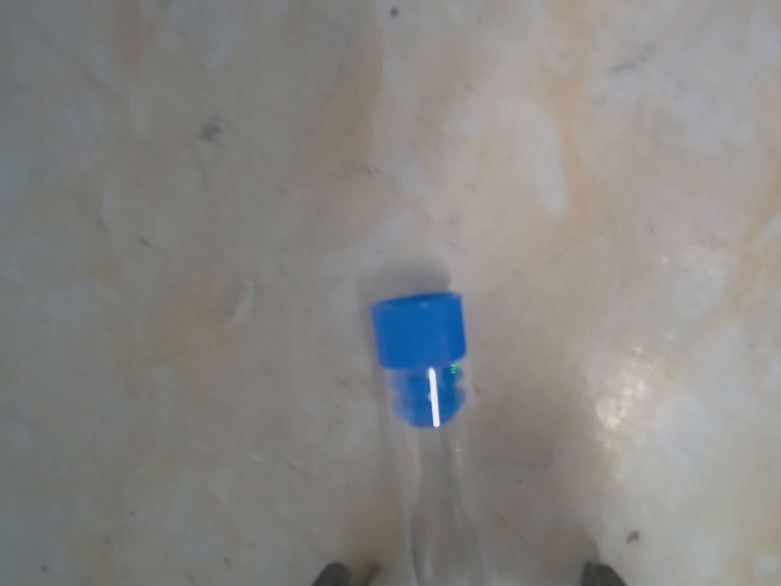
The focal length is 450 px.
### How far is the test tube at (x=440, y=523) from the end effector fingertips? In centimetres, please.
1.4 cm

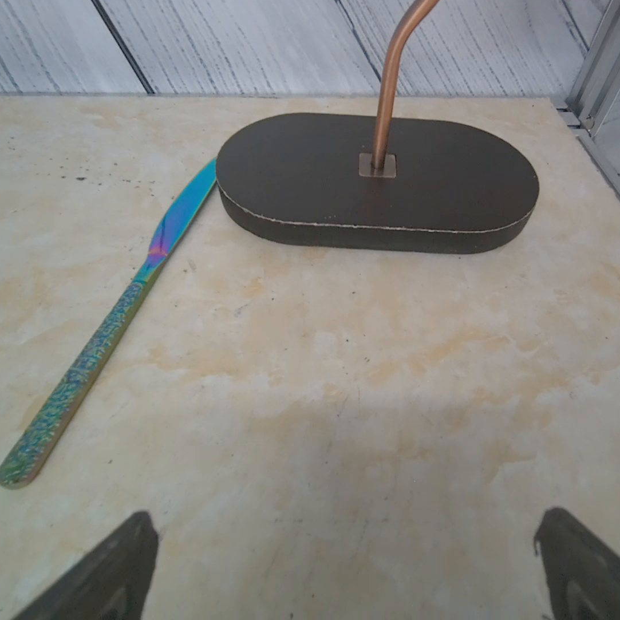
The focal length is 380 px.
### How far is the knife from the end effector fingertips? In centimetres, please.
15.3 cm

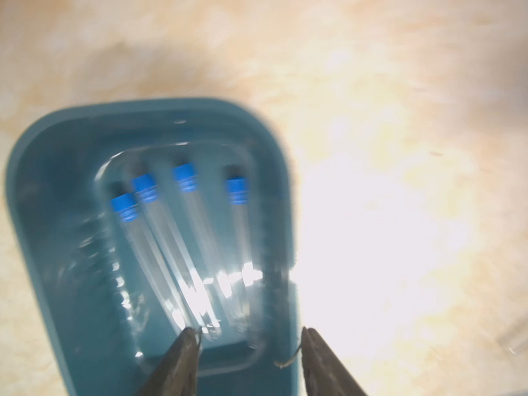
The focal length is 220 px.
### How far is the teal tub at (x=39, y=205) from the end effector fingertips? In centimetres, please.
14.0 cm

